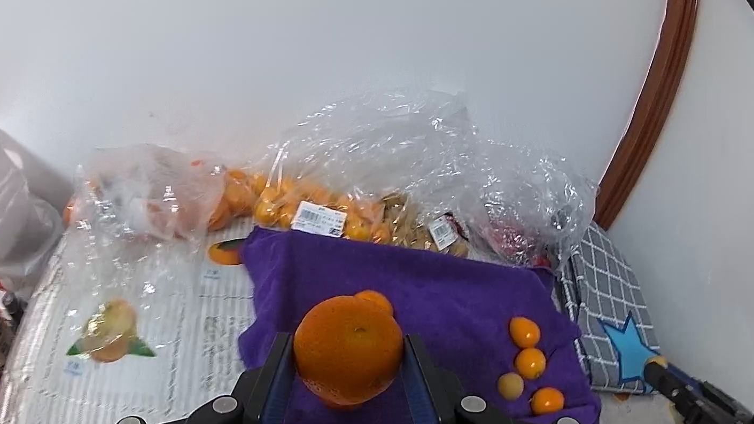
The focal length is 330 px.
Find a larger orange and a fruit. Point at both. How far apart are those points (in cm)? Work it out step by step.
Larger orange: at (348, 344), depth ≈ 10.5 cm
Fruit: at (529, 361), depth ≈ 29.3 cm
Offset in the image plane ≈ 20.4 cm
Depth offset = 29.3 − 10.5 = 18.8 cm
Distance = √(offset in the image plane² + depth offset²) = √(20.4² + 18.8²) = 27.7 cm
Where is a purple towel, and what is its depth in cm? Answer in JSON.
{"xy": [461, 306], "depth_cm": 36.0}
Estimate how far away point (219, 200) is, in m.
0.36
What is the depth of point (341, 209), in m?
0.39
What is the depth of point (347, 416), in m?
0.24
